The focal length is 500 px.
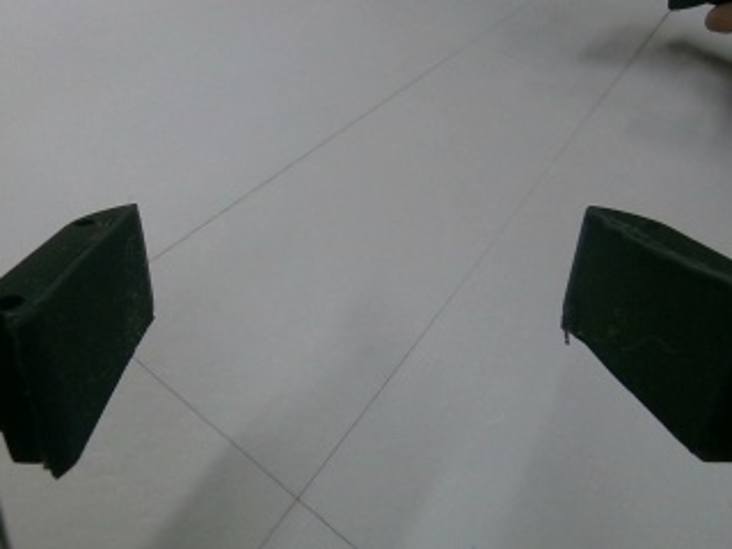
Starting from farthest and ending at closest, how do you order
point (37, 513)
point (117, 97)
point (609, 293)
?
point (117, 97)
point (37, 513)
point (609, 293)

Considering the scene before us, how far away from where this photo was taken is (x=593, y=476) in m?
0.151

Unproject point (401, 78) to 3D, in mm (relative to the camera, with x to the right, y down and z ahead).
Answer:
(20, -114, 292)

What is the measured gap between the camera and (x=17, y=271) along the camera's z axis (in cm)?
6.9

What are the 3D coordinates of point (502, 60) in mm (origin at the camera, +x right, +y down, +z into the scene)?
(89, -141, 334)

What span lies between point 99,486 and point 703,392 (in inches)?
5.09

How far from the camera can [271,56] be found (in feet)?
0.932

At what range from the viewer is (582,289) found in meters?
0.096

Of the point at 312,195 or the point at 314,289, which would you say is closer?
the point at 314,289

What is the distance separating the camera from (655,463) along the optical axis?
159 mm

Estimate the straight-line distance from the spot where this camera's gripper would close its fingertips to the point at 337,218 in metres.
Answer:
0.098

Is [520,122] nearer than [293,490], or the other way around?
[293,490]

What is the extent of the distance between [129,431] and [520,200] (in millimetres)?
189

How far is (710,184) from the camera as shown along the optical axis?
10.83 inches

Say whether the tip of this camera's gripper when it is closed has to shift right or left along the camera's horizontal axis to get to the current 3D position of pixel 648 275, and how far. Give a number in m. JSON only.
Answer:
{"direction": "right", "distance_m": 0.048}

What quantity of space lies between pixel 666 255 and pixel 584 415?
102mm

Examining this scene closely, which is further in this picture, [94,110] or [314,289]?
[94,110]

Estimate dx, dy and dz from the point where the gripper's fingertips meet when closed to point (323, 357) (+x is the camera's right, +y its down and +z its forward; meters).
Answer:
(-0.010, 0.031, 0.051)

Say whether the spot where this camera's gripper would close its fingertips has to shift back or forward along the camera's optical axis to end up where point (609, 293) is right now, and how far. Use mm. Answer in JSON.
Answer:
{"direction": "back", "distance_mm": 18}

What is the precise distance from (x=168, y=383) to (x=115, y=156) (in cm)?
11.3

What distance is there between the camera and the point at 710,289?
7.2 centimetres

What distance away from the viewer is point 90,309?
0.242 feet

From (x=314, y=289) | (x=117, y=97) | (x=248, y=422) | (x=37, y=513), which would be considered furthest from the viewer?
(x=117, y=97)

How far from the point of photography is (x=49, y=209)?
0.577 feet

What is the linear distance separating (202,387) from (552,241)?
157 millimetres

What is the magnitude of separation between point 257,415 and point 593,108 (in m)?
0.278

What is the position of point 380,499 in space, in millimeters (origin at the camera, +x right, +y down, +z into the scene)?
(4, 60, 134)
